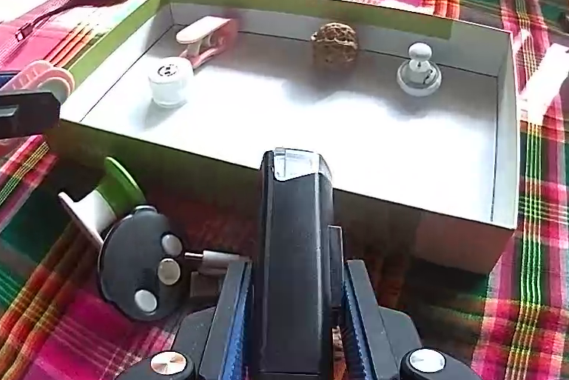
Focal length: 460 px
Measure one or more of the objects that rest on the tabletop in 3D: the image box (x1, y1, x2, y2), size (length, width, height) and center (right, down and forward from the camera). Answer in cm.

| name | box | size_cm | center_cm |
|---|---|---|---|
| round black plastic object | [98, 206, 188, 322] | [4.0, 3.0, 3.0] | [-5.4, 3.4, 17.6] |

